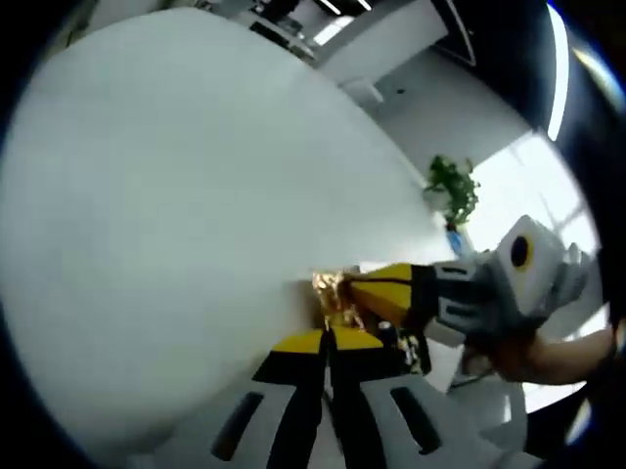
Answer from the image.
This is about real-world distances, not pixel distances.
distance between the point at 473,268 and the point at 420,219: 46.9 cm
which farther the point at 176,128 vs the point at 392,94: The point at 392,94
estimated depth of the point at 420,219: 57.4 cm
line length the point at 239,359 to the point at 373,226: 23.3 cm
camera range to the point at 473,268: 14.4 cm
